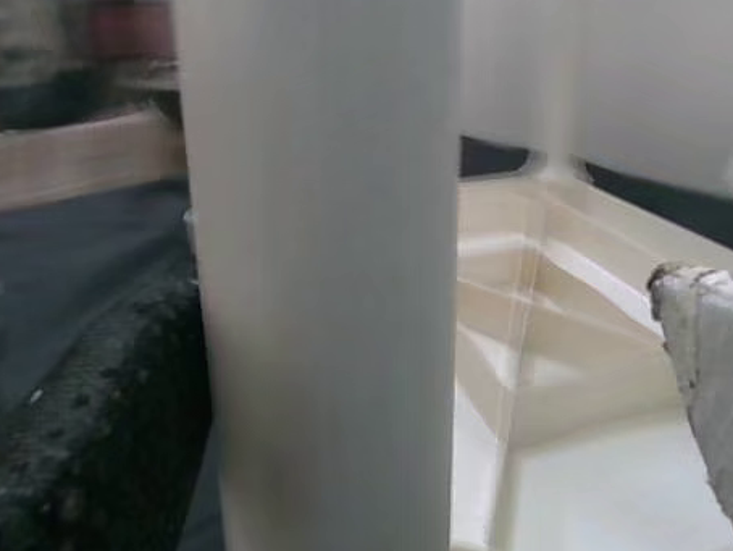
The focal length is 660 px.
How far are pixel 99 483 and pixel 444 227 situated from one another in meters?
0.046

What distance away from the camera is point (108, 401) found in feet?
0.216

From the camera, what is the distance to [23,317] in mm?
485

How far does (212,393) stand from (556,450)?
0.270 m

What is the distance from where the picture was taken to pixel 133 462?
67 mm

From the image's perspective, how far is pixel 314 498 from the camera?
84 mm

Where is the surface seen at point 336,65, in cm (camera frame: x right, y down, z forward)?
(-0.3, -2.2, 6.8)

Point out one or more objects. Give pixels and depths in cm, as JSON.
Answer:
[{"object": "leg", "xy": [330, 249], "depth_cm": 7.4}]

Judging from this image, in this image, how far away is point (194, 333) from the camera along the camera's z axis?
0.081m

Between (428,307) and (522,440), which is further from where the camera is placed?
(522,440)

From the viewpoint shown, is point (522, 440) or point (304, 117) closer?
point (304, 117)

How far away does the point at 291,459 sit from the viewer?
83mm

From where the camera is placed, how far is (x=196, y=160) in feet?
0.252

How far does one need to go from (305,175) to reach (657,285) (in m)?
0.059

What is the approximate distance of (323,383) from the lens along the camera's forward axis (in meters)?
0.079

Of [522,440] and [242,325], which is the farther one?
[522,440]

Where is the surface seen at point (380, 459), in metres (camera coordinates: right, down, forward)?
(0.002, 0.023, 0.084)

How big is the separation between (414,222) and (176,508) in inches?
1.61
